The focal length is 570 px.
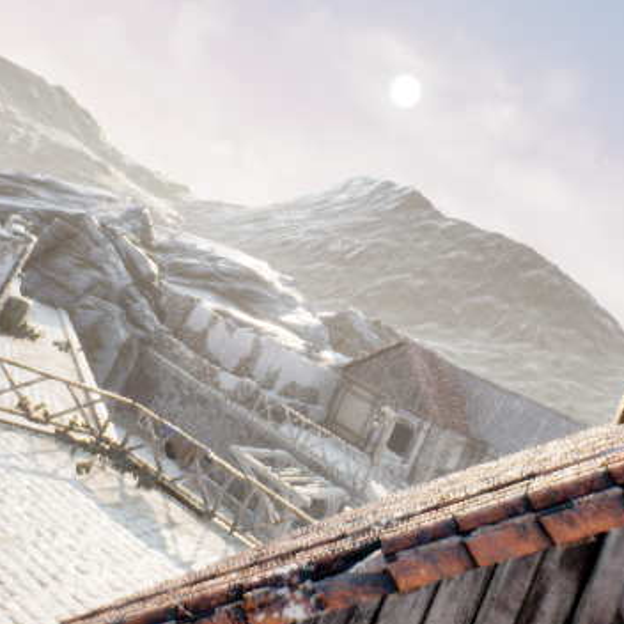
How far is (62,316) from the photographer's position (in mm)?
26450

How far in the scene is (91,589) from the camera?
892 centimetres

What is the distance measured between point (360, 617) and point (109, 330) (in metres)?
27.5

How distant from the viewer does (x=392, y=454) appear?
1280 inches

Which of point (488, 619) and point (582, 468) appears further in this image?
point (488, 619)

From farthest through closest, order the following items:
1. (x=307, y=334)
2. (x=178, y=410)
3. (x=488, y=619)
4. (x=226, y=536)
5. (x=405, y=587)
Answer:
(x=307, y=334) > (x=178, y=410) > (x=226, y=536) > (x=488, y=619) > (x=405, y=587)

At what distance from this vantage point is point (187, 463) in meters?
13.4

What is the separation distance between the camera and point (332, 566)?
1671mm

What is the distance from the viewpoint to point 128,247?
3161cm

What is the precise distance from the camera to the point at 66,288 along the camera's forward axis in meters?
28.7

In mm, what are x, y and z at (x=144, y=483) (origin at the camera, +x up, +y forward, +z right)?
(-3639, 13092, -3566)

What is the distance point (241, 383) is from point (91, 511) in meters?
14.8

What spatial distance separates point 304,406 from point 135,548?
60.1 feet

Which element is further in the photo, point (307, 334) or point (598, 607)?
point (307, 334)

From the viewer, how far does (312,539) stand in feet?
9.42

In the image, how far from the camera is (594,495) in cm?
145

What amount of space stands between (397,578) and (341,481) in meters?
21.1

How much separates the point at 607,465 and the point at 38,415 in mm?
13899

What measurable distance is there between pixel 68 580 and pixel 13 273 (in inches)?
546

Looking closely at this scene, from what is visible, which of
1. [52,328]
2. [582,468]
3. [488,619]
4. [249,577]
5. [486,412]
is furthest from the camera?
[486,412]

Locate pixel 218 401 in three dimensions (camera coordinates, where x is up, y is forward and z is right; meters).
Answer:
(-3.83, 25.99, -3.98)

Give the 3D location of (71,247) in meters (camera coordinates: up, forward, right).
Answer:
(3.43, 29.69, -12.10)
